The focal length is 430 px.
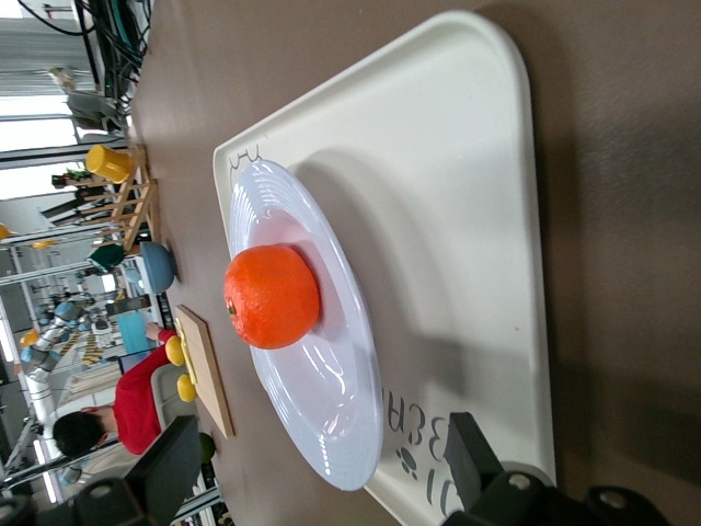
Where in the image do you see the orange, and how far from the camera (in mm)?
[272, 296], 278 mm

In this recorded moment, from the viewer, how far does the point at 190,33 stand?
1.493ft

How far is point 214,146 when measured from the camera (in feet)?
1.56

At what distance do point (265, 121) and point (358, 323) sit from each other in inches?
6.75

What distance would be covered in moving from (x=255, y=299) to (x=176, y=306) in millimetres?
893

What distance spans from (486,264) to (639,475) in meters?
0.09

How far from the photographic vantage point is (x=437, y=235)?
191 mm

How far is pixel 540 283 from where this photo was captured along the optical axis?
0.493ft

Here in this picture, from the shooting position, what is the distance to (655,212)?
11.7 cm

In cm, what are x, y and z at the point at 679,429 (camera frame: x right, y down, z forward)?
(9.7, 4.9, 12.4)

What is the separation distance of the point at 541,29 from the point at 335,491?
1.307 feet

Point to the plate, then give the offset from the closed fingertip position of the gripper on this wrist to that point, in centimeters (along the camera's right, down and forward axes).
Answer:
(329, 407), offset (-0.7, 4.8, 15.5)

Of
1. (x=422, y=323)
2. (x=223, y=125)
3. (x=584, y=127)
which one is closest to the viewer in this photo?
(x=584, y=127)

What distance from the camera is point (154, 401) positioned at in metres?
1.91

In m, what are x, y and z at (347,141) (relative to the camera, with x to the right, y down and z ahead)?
(-0.003, -0.068, 0.235)

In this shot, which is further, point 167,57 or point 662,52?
point 167,57

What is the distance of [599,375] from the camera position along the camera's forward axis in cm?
14.2

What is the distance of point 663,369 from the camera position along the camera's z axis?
12.5 cm

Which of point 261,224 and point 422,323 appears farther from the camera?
point 261,224
